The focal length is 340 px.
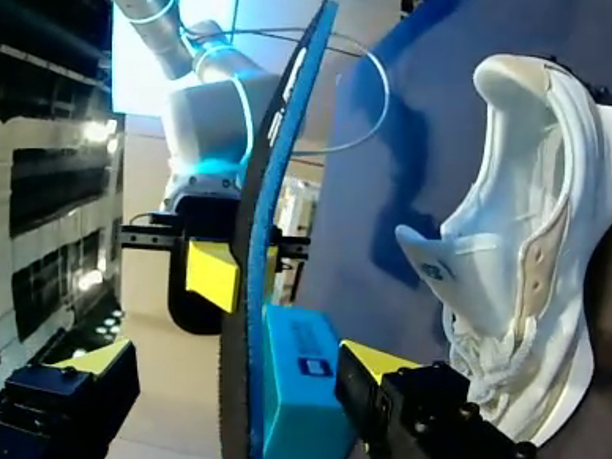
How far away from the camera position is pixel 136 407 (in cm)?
182.2

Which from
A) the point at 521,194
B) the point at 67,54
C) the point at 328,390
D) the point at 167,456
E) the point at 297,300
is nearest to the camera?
the point at 521,194

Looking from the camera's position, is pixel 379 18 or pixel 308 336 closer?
pixel 308 336

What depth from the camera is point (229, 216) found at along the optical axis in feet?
0.771

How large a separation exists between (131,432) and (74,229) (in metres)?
4.362

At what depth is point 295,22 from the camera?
1.920 m

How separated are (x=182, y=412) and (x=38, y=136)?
405.8 cm

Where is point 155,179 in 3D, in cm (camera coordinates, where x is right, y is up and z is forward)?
(-108.0, 36.7, 221.6)

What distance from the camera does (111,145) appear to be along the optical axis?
5074mm

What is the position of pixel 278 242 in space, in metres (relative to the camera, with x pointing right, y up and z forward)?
(-0.020, -0.009, 0.237)

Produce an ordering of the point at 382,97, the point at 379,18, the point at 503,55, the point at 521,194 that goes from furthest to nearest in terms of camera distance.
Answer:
1. the point at 379,18
2. the point at 382,97
3. the point at 521,194
4. the point at 503,55

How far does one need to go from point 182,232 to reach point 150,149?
223.2 cm

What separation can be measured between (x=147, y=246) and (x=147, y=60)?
65.26 inches

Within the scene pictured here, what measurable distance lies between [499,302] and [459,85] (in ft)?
1.094

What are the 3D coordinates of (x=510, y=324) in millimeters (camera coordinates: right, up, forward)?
(106, -47, 141)

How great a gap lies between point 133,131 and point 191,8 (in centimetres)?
107.7

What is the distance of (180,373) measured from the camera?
226.0cm

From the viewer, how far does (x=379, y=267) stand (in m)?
0.547

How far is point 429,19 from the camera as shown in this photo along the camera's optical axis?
43.7 centimetres

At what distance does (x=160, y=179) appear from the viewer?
222.1 cm

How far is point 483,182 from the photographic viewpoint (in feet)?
0.668

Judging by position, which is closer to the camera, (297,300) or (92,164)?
(297,300)

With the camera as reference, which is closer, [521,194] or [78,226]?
[521,194]
